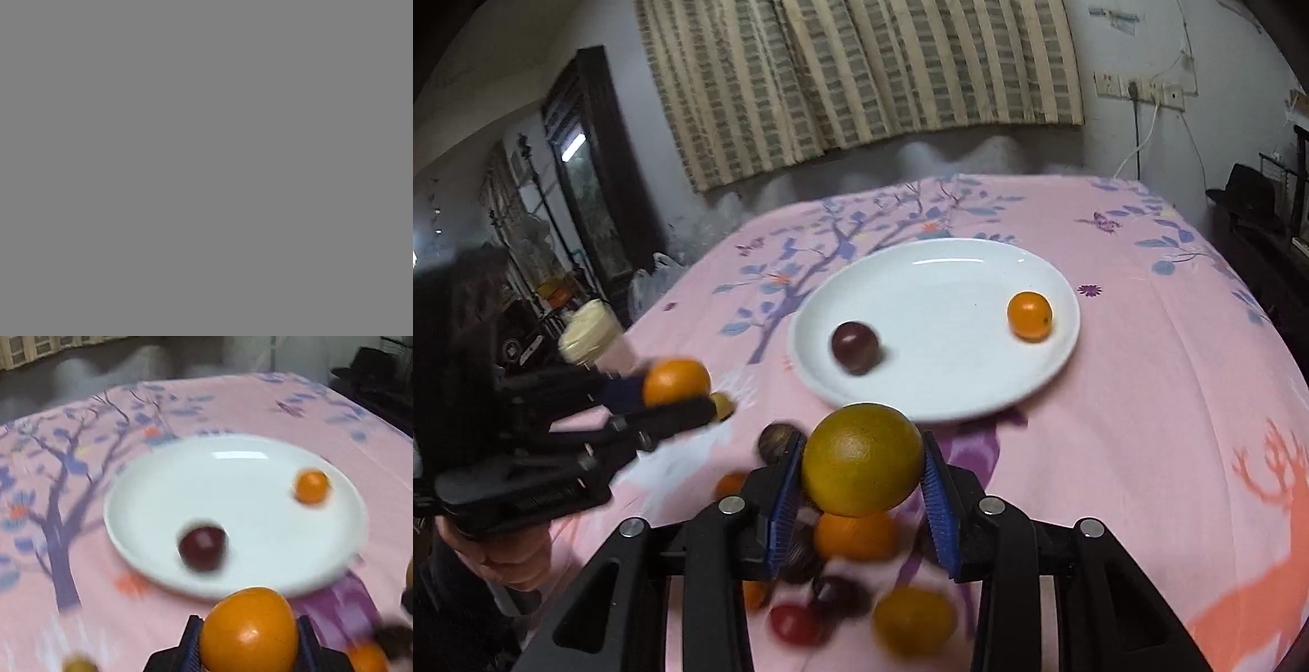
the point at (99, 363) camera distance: 96.7 centimeters.
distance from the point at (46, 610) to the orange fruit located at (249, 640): 21.7 centimeters.
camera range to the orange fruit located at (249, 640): 9.2 centimeters.
